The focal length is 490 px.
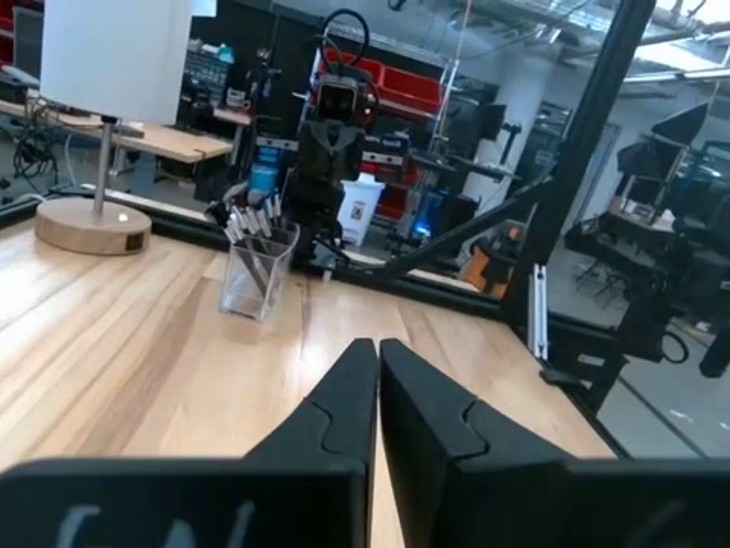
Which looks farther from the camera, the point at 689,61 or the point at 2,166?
the point at 689,61

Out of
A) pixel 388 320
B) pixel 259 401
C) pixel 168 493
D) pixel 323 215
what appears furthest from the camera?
pixel 323 215

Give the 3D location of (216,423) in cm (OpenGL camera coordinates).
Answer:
(-11.4, -11.5, -37.0)

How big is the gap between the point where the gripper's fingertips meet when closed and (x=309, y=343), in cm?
44.3

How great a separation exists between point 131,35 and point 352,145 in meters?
0.272

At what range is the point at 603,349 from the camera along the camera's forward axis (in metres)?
0.836

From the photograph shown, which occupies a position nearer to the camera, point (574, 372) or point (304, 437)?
point (304, 437)

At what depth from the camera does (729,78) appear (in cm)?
436.5

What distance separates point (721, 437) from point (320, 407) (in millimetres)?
3413

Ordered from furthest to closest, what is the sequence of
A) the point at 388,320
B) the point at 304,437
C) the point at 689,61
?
the point at 689,61 > the point at 388,320 > the point at 304,437

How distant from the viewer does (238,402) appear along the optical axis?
1.321ft

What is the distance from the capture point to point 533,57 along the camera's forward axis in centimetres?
439.6

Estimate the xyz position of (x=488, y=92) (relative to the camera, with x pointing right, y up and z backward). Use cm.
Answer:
(108.0, 159.7, -440.5)

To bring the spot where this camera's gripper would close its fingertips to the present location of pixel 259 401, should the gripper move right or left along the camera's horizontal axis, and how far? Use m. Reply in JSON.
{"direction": "left", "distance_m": 0.094}

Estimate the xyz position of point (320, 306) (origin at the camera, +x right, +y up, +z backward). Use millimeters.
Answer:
(-60, -43, -648)

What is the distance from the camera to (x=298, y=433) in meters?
0.065

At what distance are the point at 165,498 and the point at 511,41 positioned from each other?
16.290ft

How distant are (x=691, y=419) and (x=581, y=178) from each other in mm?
2799

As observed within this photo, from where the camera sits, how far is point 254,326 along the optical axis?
1.765 ft

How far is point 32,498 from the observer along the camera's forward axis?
3.3cm

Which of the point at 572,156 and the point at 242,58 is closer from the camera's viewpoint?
the point at 572,156

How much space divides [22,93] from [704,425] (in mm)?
3702

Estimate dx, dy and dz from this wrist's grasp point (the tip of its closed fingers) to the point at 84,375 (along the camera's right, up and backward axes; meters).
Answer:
(-0.224, -0.060, -0.261)

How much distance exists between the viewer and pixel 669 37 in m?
4.441

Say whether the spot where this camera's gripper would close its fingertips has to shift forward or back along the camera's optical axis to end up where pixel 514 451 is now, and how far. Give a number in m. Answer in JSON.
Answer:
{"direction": "back", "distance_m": 0.049}

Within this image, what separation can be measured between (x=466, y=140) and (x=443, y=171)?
0.341 m

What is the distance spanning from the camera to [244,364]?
1.516 ft
